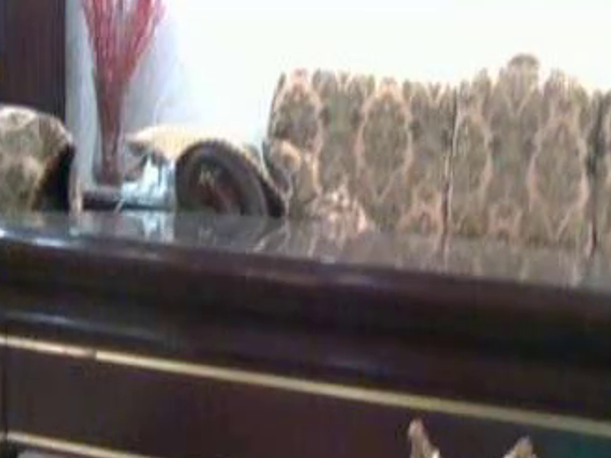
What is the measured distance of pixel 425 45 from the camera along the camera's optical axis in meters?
2.76

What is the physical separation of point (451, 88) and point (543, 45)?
48.7cm

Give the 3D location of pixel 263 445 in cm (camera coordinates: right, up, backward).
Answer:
(-5.0, -18.8, -68.6)

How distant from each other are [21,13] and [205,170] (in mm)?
1429

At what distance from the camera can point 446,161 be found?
2.43 meters

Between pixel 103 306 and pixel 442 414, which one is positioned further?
pixel 103 306

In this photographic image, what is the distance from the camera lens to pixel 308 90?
2.58m

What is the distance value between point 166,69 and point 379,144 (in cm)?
117.2

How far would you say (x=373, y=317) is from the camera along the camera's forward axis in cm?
63.8

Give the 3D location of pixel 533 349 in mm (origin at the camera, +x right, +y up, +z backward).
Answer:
(232, -92, -608)

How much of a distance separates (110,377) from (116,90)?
2.40 m

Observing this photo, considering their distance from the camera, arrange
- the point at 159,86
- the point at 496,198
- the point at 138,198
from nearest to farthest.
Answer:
the point at 138,198
the point at 496,198
the point at 159,86

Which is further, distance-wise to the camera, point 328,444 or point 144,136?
point 144,136

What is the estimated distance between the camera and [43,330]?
2.435 feet

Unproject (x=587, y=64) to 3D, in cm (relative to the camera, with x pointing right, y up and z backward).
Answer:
(119.0, 51.8, -260.8)

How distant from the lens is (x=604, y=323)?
580 millimetres

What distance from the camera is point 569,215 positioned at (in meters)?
2.29

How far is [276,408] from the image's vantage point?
2.236 feet

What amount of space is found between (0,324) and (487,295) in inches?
23.02

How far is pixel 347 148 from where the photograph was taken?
2.50 m

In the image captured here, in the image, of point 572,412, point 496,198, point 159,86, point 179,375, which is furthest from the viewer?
point 159,86

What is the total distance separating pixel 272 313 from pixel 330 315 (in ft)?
0.21

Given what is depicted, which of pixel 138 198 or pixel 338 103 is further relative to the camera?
pixel 338 103
